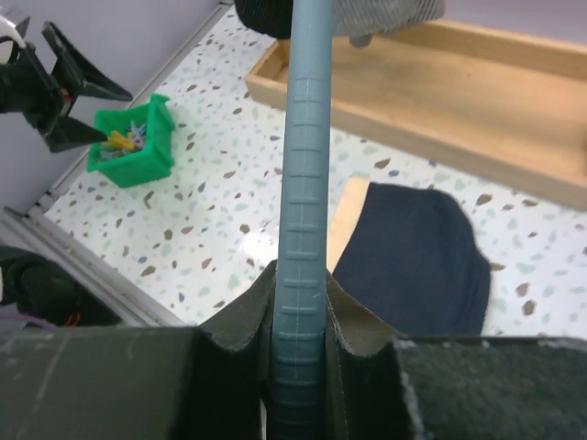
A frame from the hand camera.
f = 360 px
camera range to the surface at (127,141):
62.9 centimeters
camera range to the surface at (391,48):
66.8 centimeters
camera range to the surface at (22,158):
70.1 centimeters
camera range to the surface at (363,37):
54.5 centimeters
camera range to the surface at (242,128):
67.0 centimeters
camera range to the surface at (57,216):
67.9 centimeters
